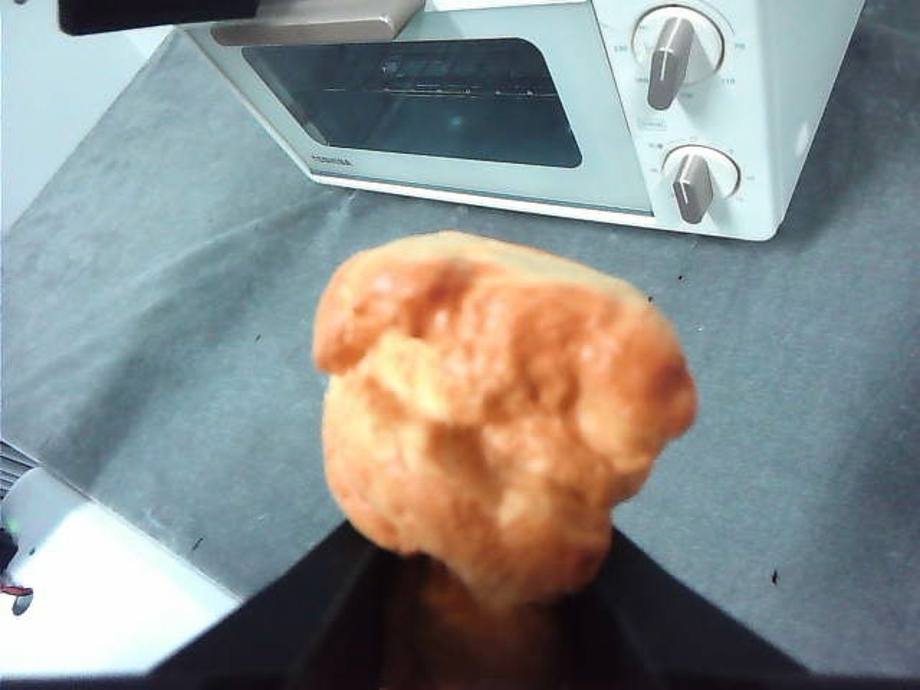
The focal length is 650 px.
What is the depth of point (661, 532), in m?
0.32
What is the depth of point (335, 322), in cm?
8.4
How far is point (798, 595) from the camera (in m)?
0.28
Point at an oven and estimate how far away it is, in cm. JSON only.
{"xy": [574, 88], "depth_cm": 31.1}
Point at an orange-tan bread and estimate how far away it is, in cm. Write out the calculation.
Position in the image: (496, 408)
Endpoints: (316, 317), (642, 485)
Span in pixels = √((642 − 316)² + (485 − 317)²) = 367 px
Physical span ≈ 4.8 cm
Depth = focal length × physical span ÷ span in pixels = 650 × 4.8 ÷ 367 = 8.5 cm
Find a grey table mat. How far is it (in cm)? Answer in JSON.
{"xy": [173, 286], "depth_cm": 59.3}
